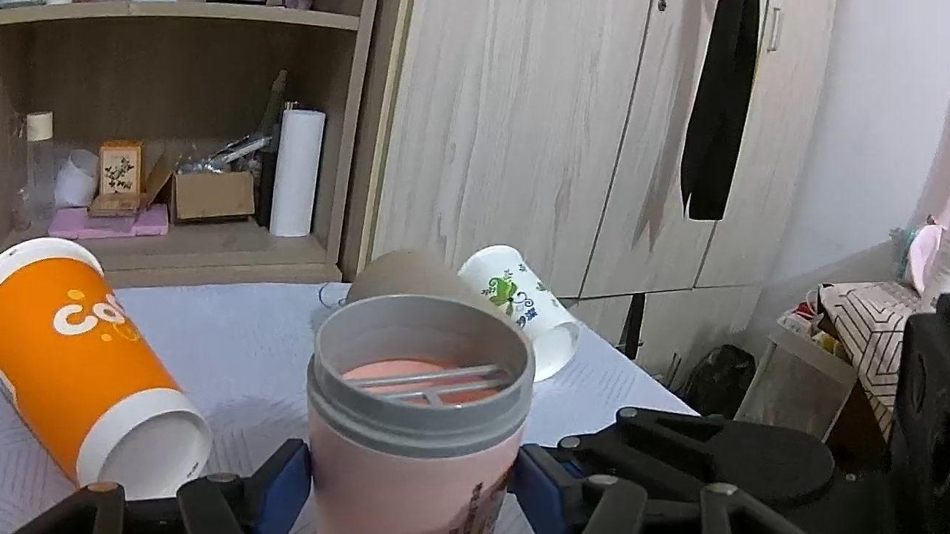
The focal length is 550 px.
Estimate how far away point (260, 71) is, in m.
0.821
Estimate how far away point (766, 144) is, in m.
0.971
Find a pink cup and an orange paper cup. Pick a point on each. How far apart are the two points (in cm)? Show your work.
Pink cup: pixel (415, 444), depth ~ 12.0 cm
Orange paper cup: pixel (49, 328), depth ~ 20.0 cm
Offset in the image plane ~ 15.8 cm
Depth offset = 20.0 - 12.0 = 8.0 cm
Distance = sqrt(offset in the image plane**2 + depth offset**2) = sqrt(15.8**2 + 8.0**2) = 17.7 cm
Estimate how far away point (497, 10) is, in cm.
59.1
